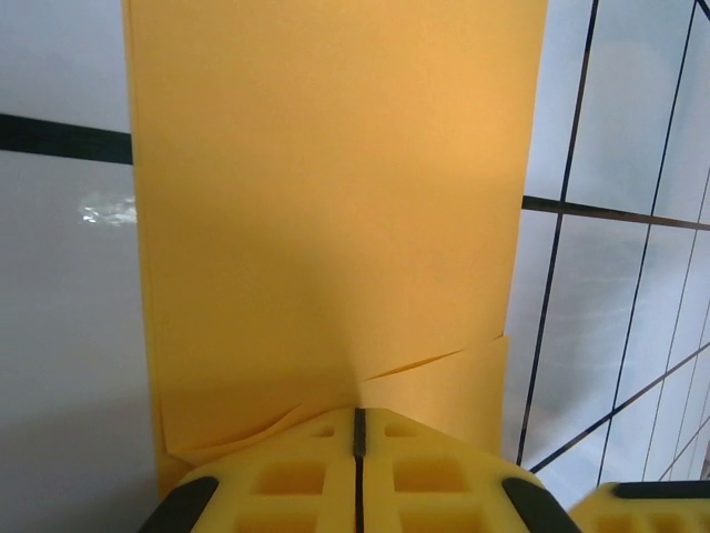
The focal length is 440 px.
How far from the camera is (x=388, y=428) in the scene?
3.20 inches

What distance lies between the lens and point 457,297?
113mm

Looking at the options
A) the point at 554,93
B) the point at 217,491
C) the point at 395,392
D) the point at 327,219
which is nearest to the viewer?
the point at 217,491

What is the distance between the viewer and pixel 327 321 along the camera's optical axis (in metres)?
0.086

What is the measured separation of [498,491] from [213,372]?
4.6 cm

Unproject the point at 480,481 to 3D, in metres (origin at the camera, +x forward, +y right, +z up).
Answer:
(0.063, 0.018, -0.031)

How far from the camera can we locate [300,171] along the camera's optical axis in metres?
0.075

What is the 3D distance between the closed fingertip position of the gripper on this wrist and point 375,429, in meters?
0.015

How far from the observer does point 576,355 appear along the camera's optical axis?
17.6 cm

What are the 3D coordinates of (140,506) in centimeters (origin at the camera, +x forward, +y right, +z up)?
(6.7, -3.3, -3.7)

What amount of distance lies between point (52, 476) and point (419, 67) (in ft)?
0.305

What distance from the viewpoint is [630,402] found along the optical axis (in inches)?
9.64

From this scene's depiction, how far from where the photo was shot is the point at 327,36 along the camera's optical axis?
74 millimetres

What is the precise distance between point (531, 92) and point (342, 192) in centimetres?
7.2

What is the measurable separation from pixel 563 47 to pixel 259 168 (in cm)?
10.5

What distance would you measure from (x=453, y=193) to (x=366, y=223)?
2.8 centimetres

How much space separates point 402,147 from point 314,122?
2.2 centimetres

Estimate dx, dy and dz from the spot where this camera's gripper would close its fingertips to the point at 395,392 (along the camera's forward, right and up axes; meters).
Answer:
(0.010, 0.009, 0.005)

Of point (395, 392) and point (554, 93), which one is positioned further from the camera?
point (554, 93)

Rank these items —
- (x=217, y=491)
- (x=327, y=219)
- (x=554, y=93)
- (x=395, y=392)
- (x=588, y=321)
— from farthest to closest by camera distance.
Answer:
(x=588, y=321)
(x=554, y=93)
(x=395, y=392)
(x=327, y=219)
(x=217, y=491)

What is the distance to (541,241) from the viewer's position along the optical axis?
0.455ft

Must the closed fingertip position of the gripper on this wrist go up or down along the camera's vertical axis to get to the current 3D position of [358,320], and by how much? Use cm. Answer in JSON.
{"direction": "up", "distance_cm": 2.4}

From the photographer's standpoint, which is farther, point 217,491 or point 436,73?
point 436,73

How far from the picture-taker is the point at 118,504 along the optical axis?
0.065 metres

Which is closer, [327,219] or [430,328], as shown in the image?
[327,219]

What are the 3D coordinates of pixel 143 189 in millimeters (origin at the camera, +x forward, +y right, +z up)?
(59, -28, 11)

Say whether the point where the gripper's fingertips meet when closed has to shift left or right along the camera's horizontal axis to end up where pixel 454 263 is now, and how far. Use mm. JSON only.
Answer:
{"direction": "right", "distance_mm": 24}
